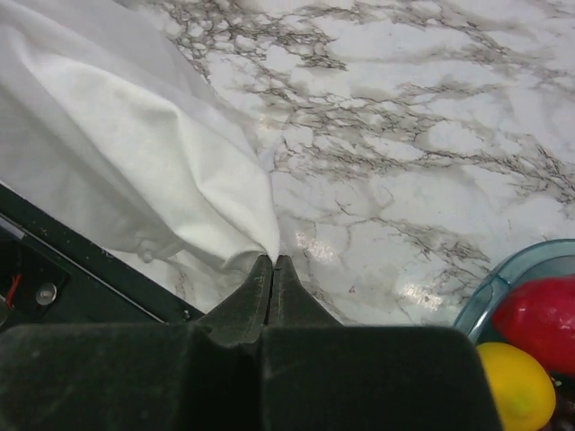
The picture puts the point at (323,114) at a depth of 47.4cm.
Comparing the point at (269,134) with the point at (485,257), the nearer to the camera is the point at (485,257).
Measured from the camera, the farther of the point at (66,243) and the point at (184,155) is the point at (66,243).
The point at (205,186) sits 15.3cm from the camera.
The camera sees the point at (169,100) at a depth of 16.1cm.
